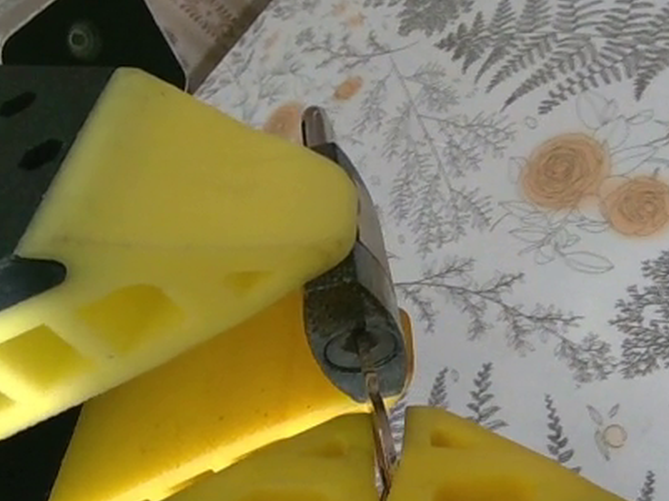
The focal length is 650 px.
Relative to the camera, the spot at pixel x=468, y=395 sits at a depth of 10.3 in.
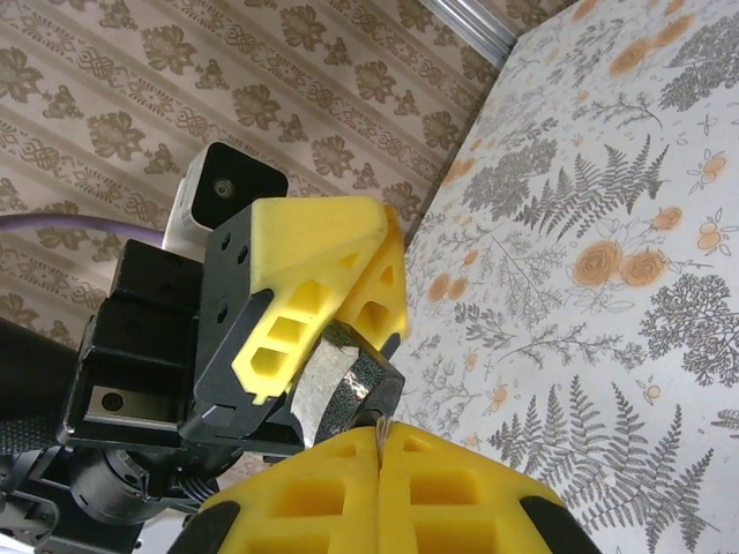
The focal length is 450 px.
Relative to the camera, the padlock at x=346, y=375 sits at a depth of 4.6 in.
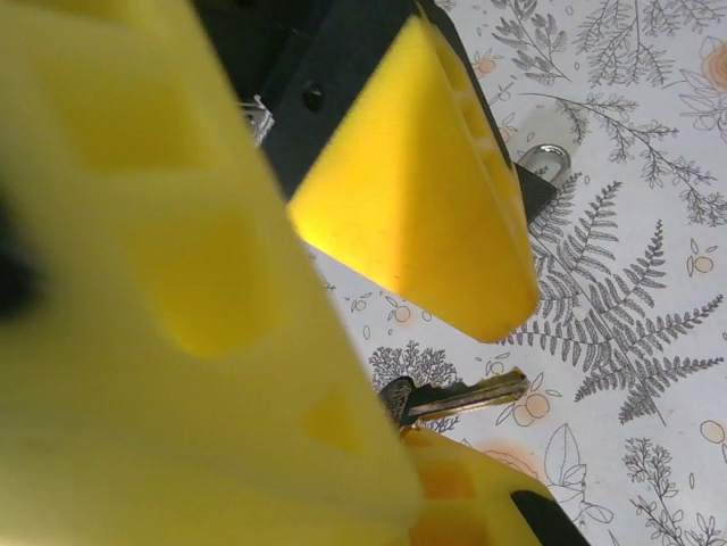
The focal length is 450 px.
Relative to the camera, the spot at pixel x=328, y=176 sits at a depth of 3.9 in.
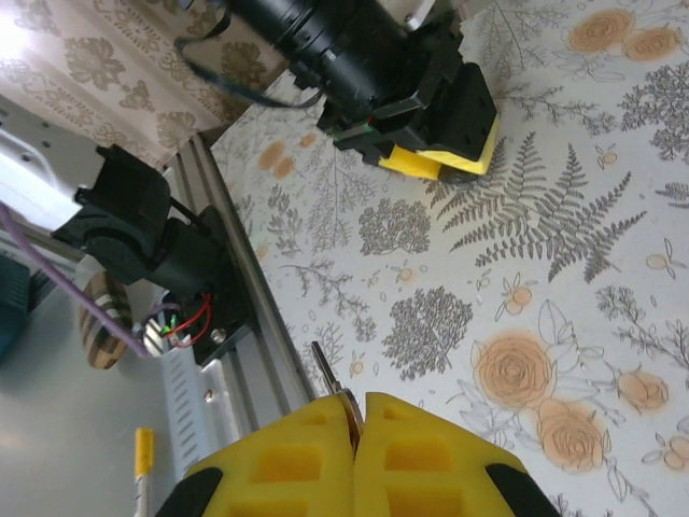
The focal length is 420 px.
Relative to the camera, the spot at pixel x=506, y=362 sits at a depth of 9.0 in.
